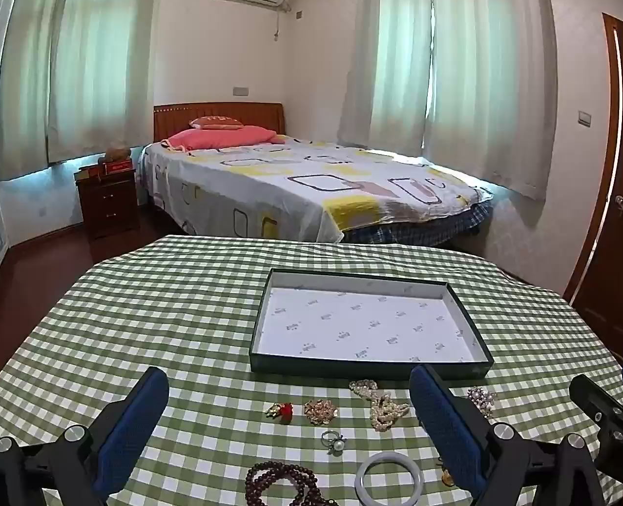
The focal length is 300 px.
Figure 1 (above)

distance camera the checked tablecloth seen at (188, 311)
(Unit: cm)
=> 44.0 cm
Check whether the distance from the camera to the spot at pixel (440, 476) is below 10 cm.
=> no
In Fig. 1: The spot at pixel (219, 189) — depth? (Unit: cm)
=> 117.5 cm
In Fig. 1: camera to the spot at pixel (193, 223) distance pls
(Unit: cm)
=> 145.7 cm
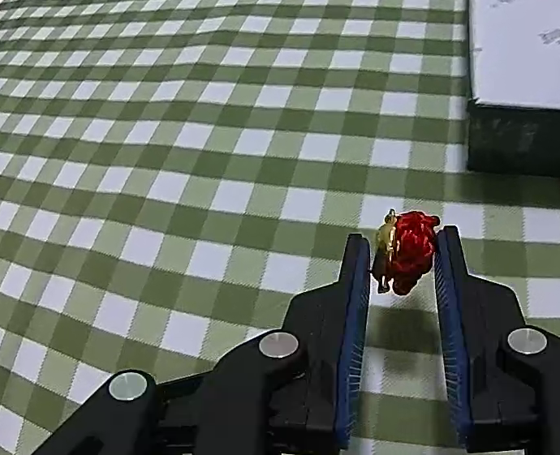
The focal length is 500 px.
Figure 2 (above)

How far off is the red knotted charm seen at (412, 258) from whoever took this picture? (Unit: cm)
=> 10.5 cm
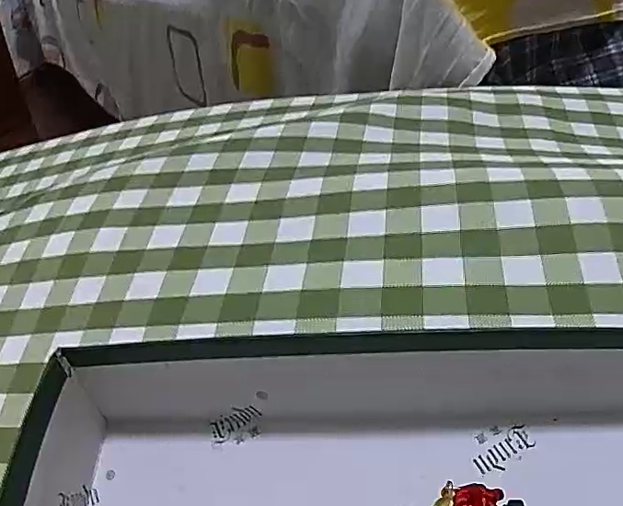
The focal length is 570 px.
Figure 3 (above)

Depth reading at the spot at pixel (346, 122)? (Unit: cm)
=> 30.2 cm
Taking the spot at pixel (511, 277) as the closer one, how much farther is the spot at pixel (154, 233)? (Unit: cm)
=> 5.4 cm
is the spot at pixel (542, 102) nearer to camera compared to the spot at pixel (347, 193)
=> no
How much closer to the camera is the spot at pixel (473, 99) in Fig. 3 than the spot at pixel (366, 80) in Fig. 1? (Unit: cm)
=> 171.5 cm
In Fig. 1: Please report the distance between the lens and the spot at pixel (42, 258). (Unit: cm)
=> 151.0 cm
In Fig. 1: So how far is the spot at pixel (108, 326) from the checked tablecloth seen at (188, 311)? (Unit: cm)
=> 13.9 cm
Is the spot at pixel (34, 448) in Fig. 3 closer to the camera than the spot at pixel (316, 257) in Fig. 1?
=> yes
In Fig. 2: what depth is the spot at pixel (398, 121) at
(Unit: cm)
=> 19.9 cm
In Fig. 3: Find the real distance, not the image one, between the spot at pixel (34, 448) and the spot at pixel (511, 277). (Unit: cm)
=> 16.5 cm
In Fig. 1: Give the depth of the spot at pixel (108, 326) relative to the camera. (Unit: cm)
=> 38.5 cm
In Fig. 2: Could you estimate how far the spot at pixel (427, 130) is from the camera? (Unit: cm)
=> 19.2 cm
